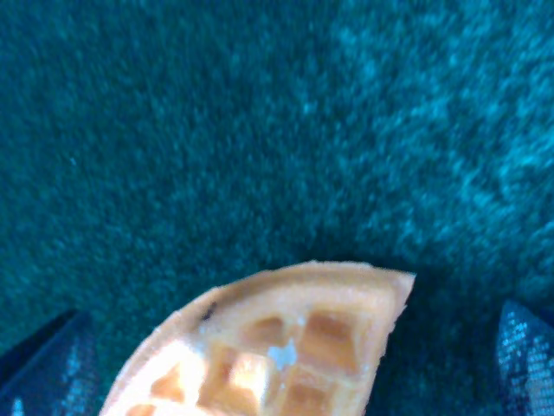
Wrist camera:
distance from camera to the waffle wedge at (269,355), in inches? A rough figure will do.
6 in
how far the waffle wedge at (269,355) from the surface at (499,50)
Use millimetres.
123 mm
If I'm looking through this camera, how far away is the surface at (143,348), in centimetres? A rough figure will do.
16 cm
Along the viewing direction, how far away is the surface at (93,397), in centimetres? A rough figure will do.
19 cm
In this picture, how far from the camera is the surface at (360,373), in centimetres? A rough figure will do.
15 cm
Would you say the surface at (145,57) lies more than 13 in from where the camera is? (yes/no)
no
